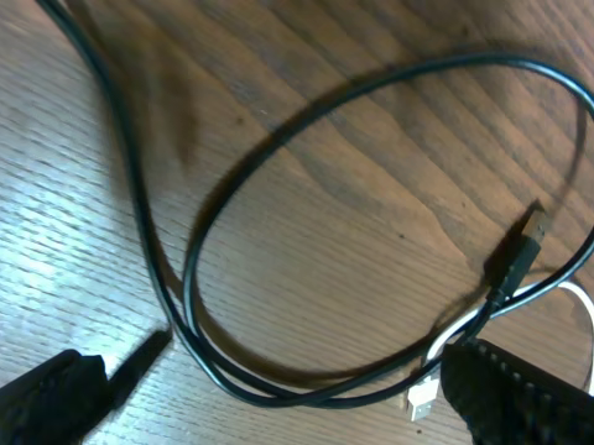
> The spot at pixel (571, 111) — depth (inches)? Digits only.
7.0
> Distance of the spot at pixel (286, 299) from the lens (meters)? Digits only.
0.168
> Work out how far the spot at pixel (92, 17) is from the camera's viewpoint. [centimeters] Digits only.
11.4
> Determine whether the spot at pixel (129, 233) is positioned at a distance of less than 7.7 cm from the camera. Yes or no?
No.
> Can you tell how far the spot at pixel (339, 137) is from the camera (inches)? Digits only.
5.9
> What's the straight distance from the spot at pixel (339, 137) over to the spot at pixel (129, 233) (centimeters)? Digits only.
8.4
